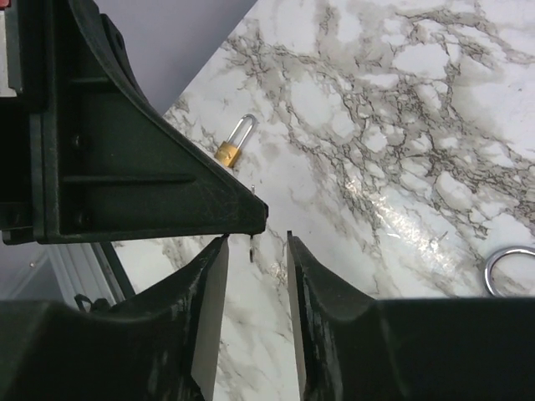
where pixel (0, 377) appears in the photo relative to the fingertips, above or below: below
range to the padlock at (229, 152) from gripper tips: 29cm
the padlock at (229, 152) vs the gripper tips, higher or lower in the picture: higher
